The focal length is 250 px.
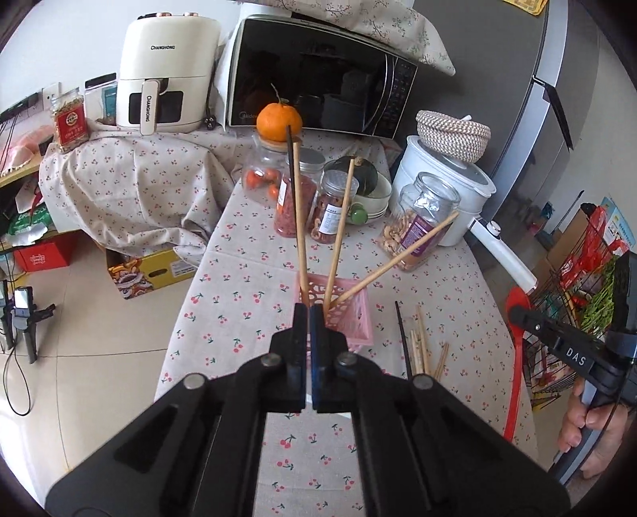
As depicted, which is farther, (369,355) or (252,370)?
(369,355)

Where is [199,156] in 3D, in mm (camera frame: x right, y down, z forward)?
(-233, -200, 464)

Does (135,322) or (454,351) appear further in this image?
(135,322)

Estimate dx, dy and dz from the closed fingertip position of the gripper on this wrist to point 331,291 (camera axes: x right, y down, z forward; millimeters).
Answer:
(24, 8, 117)

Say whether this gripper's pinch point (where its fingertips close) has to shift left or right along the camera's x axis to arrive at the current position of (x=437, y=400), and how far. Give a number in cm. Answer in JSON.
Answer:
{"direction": "right", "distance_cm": 3.8}

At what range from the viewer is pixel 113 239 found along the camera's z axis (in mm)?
462

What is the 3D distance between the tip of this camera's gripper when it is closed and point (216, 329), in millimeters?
202

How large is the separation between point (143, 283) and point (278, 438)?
0.569 m

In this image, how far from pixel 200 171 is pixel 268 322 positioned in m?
0.370

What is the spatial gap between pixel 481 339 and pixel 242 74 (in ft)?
2.204

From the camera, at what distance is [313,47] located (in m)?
0.373

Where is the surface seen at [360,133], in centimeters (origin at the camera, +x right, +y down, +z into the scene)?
(13.7, -30.2, 57.7)

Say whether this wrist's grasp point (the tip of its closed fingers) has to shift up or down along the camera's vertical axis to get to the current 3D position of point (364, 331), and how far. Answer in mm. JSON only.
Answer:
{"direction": "down", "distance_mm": 43}

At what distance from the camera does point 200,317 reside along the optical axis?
0.286m

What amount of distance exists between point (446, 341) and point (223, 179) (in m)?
0.567

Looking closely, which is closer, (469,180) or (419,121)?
(469,180)

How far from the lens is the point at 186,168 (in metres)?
0.462

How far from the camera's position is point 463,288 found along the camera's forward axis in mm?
430

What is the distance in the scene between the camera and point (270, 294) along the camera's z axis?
33.7 centimetres

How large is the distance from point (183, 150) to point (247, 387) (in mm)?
523

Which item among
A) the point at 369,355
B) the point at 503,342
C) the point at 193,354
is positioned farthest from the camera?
the point at 503,342

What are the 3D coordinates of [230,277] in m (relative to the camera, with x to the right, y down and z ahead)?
(-0.111, 0.040, 0.340)

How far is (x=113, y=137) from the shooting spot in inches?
15.04

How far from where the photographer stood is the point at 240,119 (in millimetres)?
444

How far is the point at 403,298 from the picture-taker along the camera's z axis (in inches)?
15.10

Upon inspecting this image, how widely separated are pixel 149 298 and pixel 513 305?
2.575 feet

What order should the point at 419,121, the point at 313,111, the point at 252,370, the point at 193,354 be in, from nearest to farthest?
the point at 252,370, the point at 193,354, the point at 419,121, the point at 313,111
